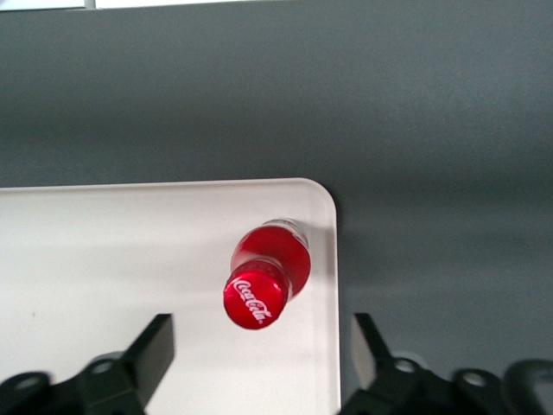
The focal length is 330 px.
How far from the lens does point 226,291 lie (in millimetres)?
145

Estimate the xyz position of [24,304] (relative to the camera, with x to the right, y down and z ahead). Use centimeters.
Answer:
(-26.0, 9.9, 33.5)

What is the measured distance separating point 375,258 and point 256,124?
0.569 ft

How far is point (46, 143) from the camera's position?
332 mm

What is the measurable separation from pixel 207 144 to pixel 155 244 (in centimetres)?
11.1

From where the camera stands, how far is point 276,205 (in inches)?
12.75

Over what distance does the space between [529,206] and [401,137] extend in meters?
0.14

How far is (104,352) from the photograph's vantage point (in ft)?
1.09

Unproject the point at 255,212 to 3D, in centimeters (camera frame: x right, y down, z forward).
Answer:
(-2.5, 0.4, 32.5)

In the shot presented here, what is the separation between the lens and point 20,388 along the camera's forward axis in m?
0.09

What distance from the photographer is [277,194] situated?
0.32 metres

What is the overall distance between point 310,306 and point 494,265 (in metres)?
0.18

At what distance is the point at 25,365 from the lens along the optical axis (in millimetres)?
336

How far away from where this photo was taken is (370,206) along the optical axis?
0.32 meters

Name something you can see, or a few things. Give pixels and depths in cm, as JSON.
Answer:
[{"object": "tray", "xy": [104, 259], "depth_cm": 33.2}]
